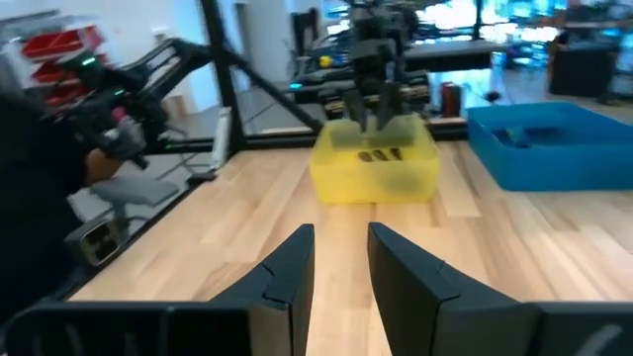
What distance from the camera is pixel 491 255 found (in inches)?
13.51

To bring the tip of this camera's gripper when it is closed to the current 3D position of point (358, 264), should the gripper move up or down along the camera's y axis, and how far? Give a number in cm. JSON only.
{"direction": "down", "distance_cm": 7.5}

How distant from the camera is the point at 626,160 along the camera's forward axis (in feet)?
1.342

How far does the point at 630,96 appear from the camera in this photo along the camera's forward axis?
3444 millimetres

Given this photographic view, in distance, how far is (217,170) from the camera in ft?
2.238

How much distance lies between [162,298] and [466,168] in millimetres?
492

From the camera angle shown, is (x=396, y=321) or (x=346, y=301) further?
(x=346, y=301)

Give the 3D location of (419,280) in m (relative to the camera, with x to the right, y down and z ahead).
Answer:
(0.022, 0.021, 0.066)

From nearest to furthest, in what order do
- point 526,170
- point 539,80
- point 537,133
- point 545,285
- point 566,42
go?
point 545,285 < point 526,170 < point 537,133 < point 566,42 < point 539,80

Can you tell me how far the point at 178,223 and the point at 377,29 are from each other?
0.442 metres

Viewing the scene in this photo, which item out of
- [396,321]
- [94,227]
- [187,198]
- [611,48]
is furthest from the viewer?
[611,48]

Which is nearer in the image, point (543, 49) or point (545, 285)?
point (545, 285)

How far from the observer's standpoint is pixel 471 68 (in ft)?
3.299

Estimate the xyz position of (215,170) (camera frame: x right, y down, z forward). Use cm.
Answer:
(-20.8, -2.0, 68.0)

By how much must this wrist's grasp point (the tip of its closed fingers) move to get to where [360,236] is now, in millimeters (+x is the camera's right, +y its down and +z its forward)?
(49, 53, 294)

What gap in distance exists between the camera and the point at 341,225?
429 mm

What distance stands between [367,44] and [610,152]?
1.179 ft

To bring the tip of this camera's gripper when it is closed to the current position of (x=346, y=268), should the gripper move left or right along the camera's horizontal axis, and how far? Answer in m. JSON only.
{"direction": "right", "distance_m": 0.026}

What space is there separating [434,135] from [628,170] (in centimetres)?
32.2

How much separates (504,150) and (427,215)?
0.471 feet

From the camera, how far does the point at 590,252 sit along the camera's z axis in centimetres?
32.9

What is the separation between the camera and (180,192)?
60.0 cm

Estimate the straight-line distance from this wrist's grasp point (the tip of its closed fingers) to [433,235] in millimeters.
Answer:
311

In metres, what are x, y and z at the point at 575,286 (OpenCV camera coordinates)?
(0.240, 0.098, 0.292)

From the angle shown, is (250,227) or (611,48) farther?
(611,48)

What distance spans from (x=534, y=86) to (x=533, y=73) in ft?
1.663

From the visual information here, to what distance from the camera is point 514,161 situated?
1.434ft
